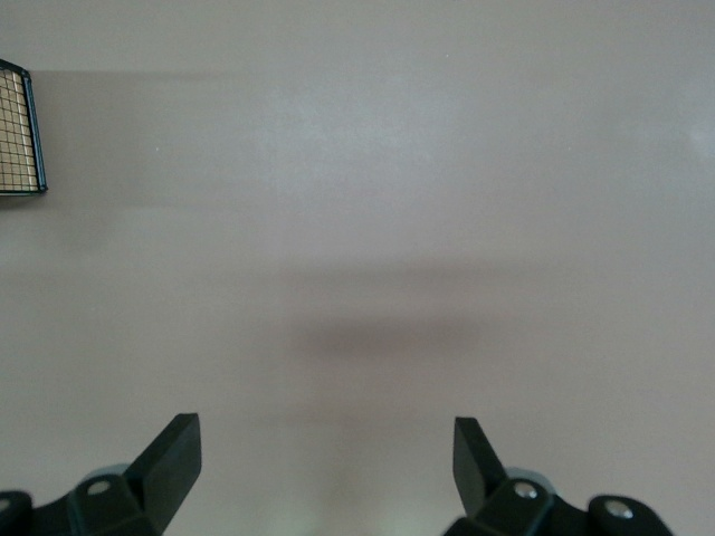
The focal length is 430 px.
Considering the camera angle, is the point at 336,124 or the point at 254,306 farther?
the point at 254,306

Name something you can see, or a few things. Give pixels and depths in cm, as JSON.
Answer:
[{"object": "rack", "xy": [20, 134], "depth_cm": 54.9}]

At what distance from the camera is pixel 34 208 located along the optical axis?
587 mm

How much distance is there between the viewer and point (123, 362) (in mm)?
624

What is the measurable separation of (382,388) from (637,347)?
36.7cm

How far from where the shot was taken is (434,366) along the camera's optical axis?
0.618m

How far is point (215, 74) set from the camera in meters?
0.553

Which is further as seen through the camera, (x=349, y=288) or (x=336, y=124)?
(x=349, y=288)

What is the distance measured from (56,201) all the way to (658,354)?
86.8cm

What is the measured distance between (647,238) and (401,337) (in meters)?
0.361

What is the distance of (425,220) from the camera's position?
1.911 ft

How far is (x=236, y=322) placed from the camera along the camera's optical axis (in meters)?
0.611

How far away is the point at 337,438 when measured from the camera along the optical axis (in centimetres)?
63.9

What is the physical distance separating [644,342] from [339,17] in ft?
1.984

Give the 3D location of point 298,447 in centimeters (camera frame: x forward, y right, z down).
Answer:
(64.3, -9.2, 26.5)

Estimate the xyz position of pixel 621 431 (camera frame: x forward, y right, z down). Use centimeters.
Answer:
(63.2, 38.6, 23.9)

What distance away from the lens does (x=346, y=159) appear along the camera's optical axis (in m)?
0.570
